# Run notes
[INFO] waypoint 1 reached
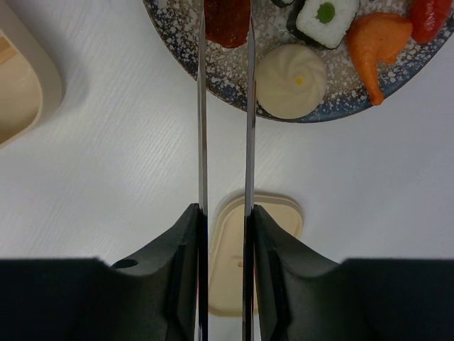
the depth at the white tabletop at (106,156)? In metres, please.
0.267
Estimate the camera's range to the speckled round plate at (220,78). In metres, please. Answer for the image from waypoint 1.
0.233
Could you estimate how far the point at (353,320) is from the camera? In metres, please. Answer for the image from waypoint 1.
0.032
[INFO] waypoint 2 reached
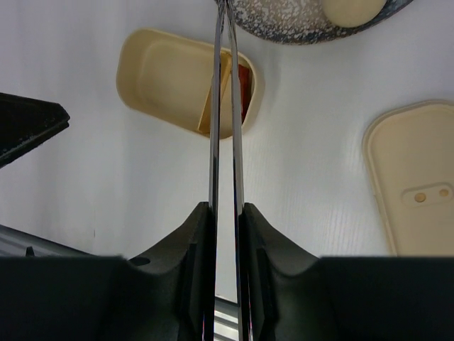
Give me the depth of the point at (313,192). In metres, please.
0.333
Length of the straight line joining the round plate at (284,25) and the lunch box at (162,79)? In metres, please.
0.172
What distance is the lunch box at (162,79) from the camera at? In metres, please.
0.379
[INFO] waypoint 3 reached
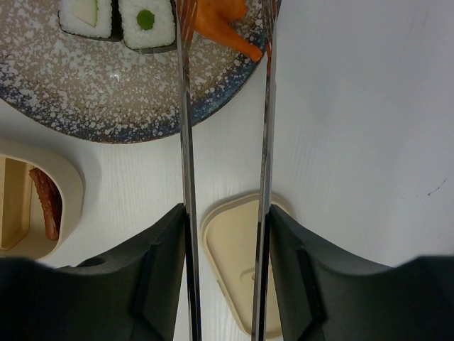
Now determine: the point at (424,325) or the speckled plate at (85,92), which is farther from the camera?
speckled plate at (85,92)
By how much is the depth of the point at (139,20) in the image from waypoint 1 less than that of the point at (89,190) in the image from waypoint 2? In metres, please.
0.247
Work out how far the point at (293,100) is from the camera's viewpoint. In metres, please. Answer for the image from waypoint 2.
0.324
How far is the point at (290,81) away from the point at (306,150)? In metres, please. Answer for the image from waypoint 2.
0.083
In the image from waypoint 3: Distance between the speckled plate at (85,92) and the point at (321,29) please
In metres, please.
0.214
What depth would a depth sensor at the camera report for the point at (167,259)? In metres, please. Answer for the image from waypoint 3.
0.101
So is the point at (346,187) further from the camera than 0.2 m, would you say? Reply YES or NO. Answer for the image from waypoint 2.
YES
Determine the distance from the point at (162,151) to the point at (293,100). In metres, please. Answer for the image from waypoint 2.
0.196
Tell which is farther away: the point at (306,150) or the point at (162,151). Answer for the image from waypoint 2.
point at (162,151)
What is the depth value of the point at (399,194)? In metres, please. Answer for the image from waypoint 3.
0.291
